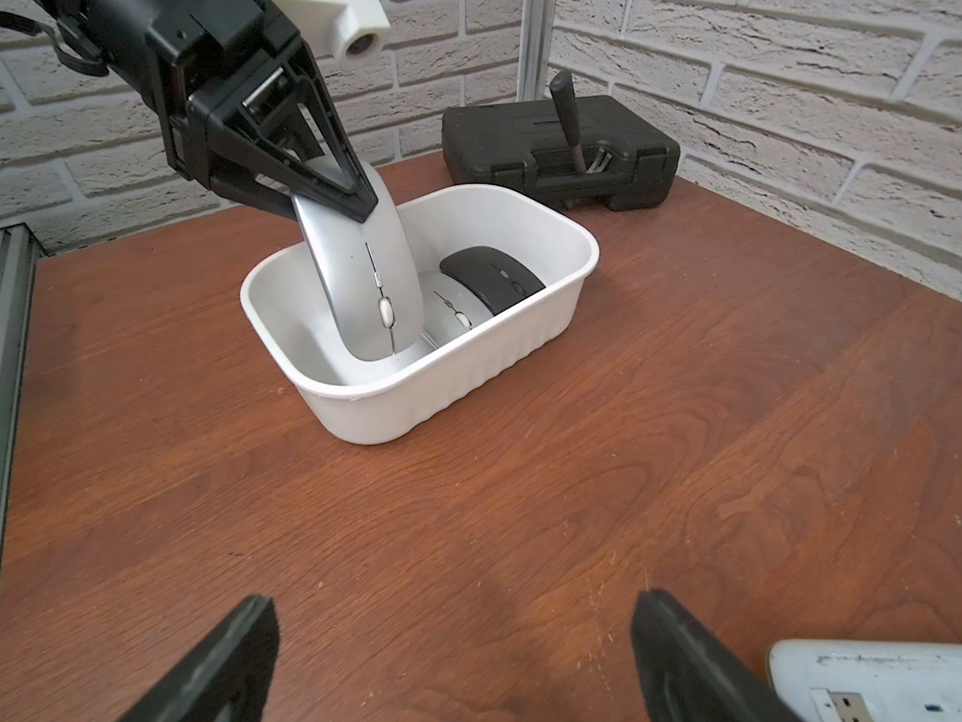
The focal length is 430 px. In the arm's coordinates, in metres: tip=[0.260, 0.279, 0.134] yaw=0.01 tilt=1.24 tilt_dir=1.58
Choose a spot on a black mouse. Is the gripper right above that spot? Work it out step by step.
Black mouse: at (497, 278)
Going straight down, the gripper lands at: (460, 721)
Error right in the picture ≈ 0.031 m
Error up in the picture ≈ 0.276 m
Picture right, in the arm's axes = (cos(yaw), sin(yaw)) = (cos(0.01), sin(0.01)) = (1.000, 0.010)
Picture up, in the arm's axes = (-sin(yaw), cos(yaw)) = (-0.010, 1.000)
Move = error right × picture right + error up × picture up = 0.031 × (1.000, 0.010) + 0.276 × (-0.010, 1.000) = (0.028, 0.276) m
Target = tip + move = (0.260, 0.279) + (0.028, 0.276) = (0.288, 0.555) m
Distance to move = √(0.028² + 0.276²) = 0.277 m
Lined up (within 0.02 m)? 0.277 ≥ 0.02, so no
